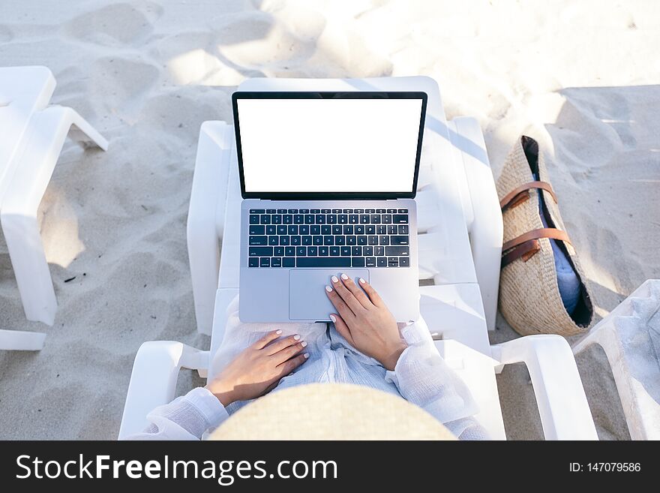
> Could you figure out which of the straw hat at column 331, row 415 and the blouse sleeve at column 436, row 390 is farther away?
The blouse sleeve
> Find the true width of the white beach lounge chair at column 442, row 261.
Roughly 0.72 m
> Can you estimate how wide the laptop actually is?
Roughly 0.29 m
